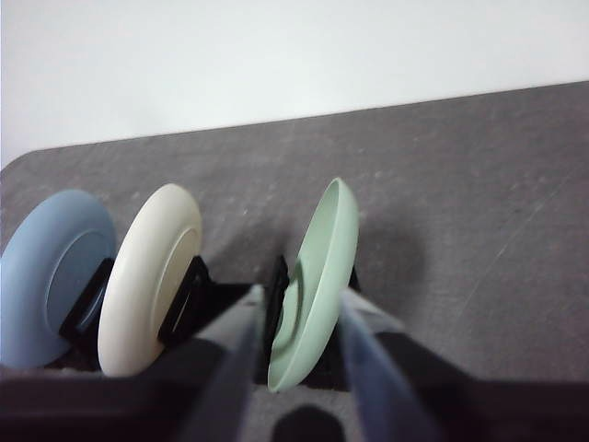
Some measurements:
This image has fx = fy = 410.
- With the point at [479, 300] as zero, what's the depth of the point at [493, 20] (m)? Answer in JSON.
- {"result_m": 0.196}
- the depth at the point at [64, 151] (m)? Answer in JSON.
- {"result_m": 0.933}
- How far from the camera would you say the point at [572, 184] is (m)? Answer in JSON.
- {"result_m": 0.512}
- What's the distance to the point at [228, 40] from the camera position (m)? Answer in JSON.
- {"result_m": 0.719}
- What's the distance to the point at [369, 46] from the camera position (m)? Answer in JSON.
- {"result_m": 0.687}
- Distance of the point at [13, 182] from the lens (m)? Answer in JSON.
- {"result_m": 0.880}
